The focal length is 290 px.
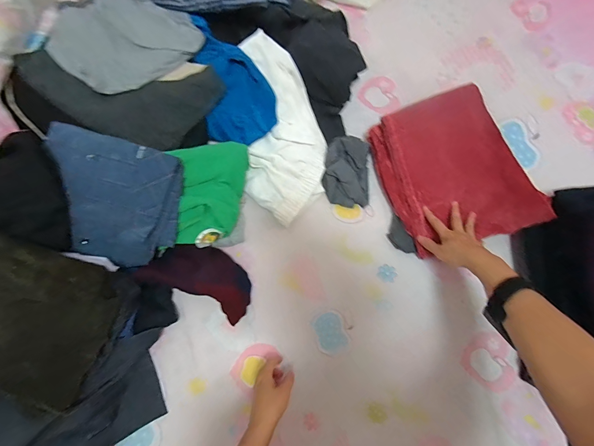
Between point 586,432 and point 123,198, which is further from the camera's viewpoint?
point 123,198

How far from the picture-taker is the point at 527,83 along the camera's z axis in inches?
27.80

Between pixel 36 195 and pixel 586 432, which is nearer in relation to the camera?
pixel 586 432

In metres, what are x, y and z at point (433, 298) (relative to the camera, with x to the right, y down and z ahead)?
(0.278, 0.153, 0.597)

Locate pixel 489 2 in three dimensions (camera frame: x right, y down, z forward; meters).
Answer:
(0.511, -0.585, 0.781)

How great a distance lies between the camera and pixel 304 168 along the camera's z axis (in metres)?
0.625

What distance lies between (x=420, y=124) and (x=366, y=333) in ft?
1.422

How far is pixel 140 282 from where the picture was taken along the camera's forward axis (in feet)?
1.828

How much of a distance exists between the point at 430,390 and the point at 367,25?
0.869m

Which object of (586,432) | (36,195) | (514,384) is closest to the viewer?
(586,432)

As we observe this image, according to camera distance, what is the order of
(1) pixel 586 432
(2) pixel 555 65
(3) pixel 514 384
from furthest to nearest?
(2) pixel 555 65 → (3) pixel 514 384 → (1) pixel 586 432

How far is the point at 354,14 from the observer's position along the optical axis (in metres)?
0.779

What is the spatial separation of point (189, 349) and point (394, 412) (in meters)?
0.411

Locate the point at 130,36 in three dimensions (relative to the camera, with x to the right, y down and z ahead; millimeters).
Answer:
(-324, -362, 571)

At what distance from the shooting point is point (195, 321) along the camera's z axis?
59.9 centimetres

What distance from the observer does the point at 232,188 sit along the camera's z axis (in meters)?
0.584

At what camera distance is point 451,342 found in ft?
1.911

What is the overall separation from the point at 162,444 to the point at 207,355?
170 millimetres

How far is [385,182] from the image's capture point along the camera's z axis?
62.0 centimetres

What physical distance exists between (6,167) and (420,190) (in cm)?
73.6

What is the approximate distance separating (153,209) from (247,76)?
320 millimetres

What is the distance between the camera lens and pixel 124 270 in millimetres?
564

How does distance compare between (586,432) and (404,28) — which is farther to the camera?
(404,28)
